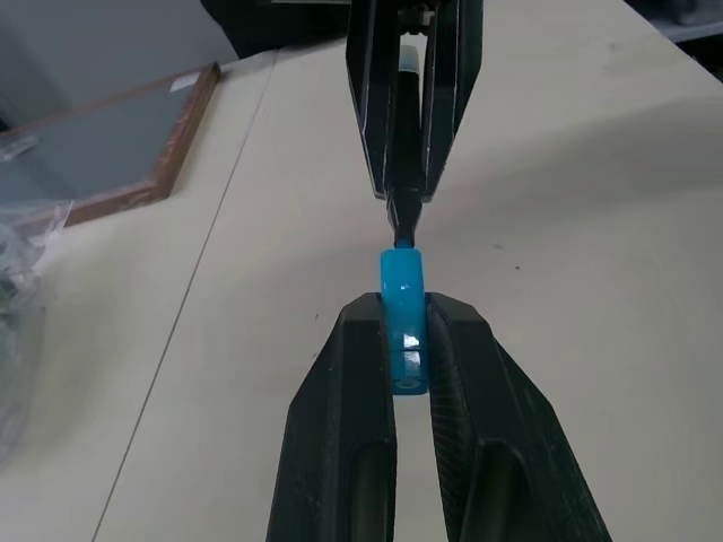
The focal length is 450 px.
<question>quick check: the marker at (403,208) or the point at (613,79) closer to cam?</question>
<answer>marker at (403,208)</answer>
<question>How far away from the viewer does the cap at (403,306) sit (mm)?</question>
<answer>95</answer>
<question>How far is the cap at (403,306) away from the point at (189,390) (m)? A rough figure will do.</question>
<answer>0.19</answer>
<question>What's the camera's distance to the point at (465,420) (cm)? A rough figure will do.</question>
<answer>6</answer>
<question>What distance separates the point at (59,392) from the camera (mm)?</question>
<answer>271</answer>
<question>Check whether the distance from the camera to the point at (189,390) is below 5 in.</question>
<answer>no</answer>
